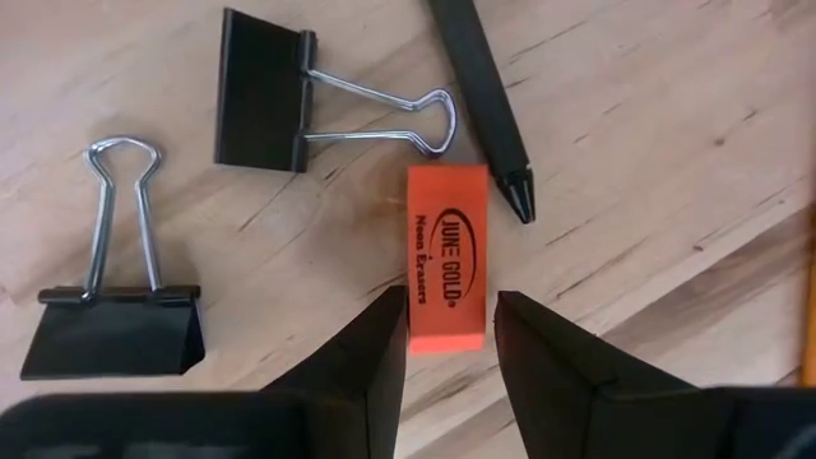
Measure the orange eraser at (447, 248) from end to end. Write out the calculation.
Real span ≈ 4.4 cm
Opposite edges: (447, 166), (447, 351)
Span in pixels = 351 - 166 = 185 px
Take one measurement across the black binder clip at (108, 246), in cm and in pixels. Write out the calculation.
Real span ≈ 5.3 cm
Opposite edges: (104, 139), (113, 375)
Span in pixels = √((113 - 104)² + (375 - 139)²) = 236 px
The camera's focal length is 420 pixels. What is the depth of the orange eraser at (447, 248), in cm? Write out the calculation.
Depth = focal length · real span / span in pixels = 420 · 4.4 / 185 = 10.0 cm
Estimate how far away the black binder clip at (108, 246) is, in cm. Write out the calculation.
Depth = focal length · real span / span in pixels = 420 · 5.3 / 236 = 9.4 cm
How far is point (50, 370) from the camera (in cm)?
9.0
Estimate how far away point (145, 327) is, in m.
0.094
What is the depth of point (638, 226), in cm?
11.1
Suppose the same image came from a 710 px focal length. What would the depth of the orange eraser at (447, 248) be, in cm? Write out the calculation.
Depth = focal length · real span / span in pixels = 710 · 4.4 / 185 = 16.9 cm
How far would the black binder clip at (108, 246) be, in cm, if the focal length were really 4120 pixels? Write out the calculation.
Depth = focal length · real span / span in pixels = 4120 · 5.3 / 236 = 92.5 cm
